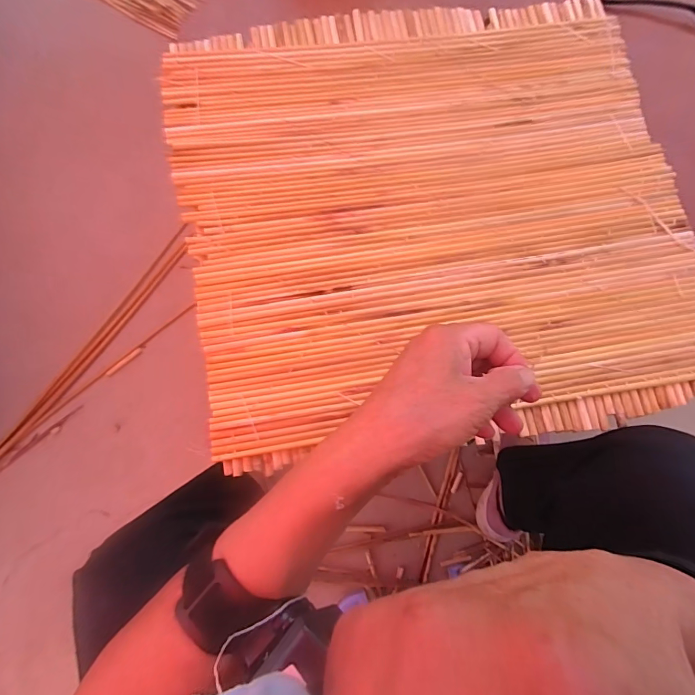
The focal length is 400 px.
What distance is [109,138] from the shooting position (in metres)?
0.92

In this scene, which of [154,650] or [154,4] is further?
[154,4]

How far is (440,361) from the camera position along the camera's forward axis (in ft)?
0.72

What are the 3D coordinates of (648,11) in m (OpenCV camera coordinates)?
(0.382, -0.421, 0.510)

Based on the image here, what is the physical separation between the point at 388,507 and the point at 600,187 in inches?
23.56

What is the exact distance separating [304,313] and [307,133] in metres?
0.19

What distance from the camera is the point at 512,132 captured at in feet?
1.42

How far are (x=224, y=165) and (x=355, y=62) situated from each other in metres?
0.18

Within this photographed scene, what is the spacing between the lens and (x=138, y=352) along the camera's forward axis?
2.655ft

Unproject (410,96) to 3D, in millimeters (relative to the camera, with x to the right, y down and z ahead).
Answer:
(70, -269, 444)

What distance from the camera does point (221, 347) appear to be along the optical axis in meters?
0.39

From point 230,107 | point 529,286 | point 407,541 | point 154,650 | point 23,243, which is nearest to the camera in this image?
point 154,650

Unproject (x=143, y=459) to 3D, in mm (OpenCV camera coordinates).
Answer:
(-395, 222, 794)

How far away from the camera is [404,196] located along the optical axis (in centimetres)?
42.0

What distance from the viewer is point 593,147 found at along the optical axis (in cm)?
43.0

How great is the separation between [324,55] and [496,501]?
0.68 meters

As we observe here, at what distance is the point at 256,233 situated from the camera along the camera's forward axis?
1.351 feet

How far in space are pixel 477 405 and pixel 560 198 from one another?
0.32m

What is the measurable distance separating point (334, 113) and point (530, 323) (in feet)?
0.99

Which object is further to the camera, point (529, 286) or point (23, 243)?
point (23, 243)

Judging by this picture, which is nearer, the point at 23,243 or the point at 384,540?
the point at 384,540

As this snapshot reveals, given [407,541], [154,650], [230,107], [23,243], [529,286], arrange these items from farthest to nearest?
[23,243], [407,541], [230,107], [529,286], [154,650]

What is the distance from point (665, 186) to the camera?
0.42m
